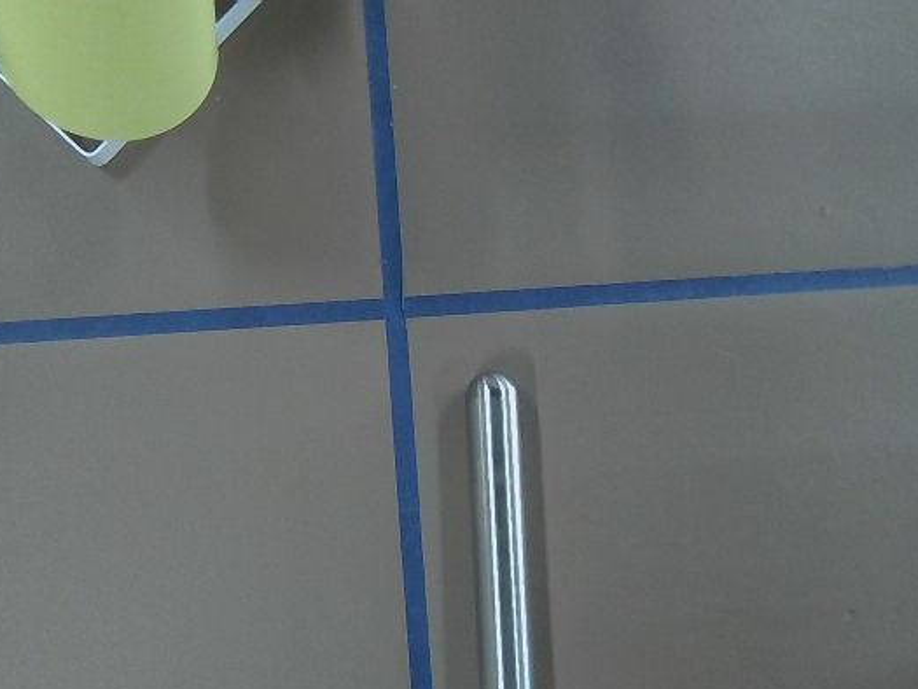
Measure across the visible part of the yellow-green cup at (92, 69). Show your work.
Real size ≈ 7.1 cm
Endpoints: (2, 69), (215, 69)
Size in the image = 215 - 2 = 213 px
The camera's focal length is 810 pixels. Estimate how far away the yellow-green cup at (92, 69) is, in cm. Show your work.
Distance from the camera = focal length × real size / size in the image = 810 × 7.1 / 213 = 27.0 cm
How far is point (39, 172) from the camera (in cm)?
36.6
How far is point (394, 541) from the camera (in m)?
0.38
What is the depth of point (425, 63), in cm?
37.4
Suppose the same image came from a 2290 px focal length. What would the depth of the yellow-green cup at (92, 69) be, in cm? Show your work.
Distance from the camera = focal length × real size / size in the image = 2290 × 7.1 / 213 = 76.3 cm
